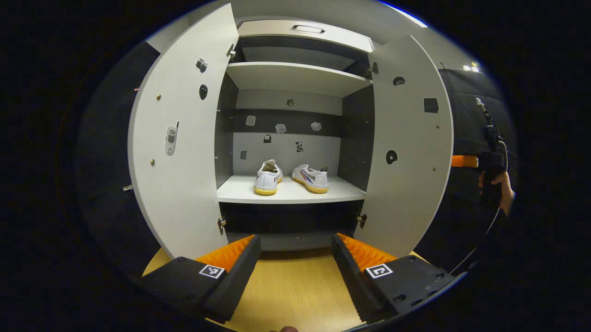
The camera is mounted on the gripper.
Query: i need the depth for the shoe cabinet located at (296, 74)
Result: 417 millimeters.
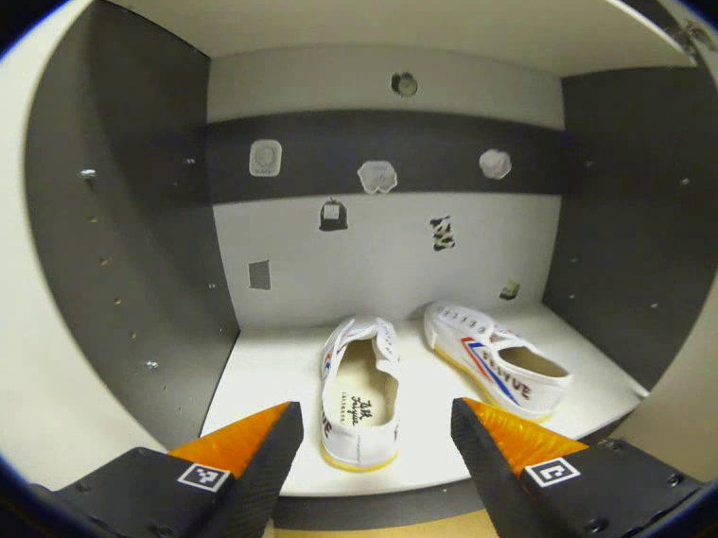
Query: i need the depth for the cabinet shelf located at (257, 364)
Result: 340 millimeters.
